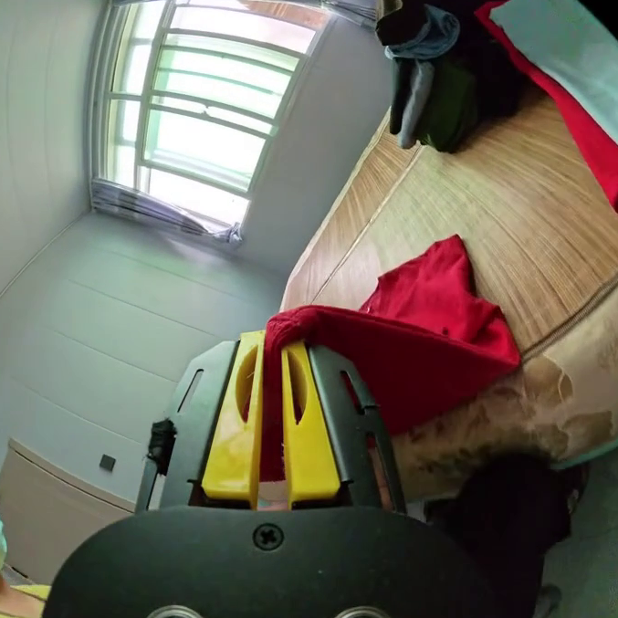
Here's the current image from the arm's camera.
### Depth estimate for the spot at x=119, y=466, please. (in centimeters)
143.7 centimeters.

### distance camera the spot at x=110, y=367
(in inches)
73.7 inches.

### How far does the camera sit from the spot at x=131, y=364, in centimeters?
198.8 centimeters.

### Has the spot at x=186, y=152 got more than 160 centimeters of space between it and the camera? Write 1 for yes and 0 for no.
1

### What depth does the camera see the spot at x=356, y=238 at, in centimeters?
119.9 centimeters.

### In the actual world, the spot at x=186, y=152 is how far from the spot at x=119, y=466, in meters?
3.424 meters.

